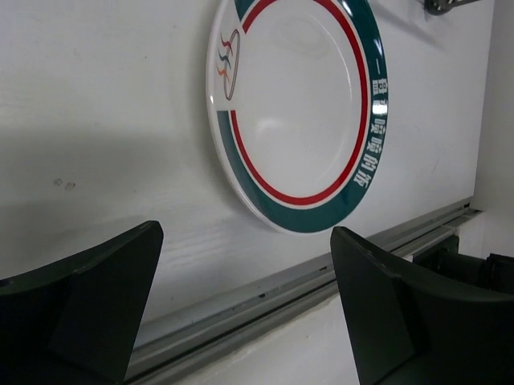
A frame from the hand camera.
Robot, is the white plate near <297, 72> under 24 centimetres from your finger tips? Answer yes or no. Yes.
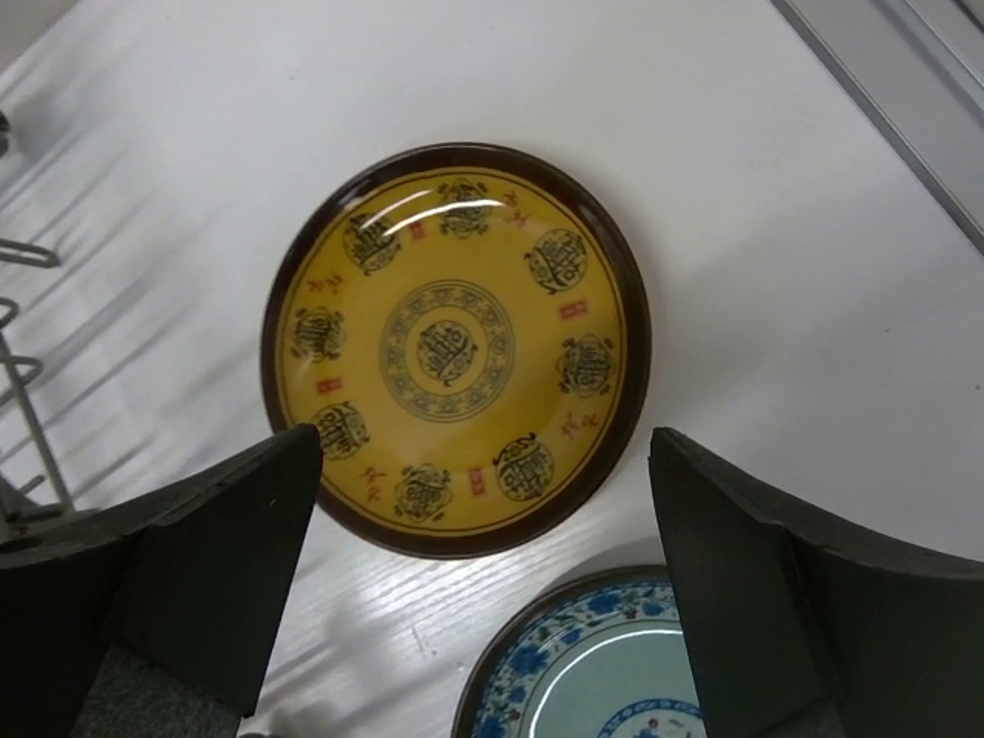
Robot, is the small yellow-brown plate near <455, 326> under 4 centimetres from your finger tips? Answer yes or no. No.
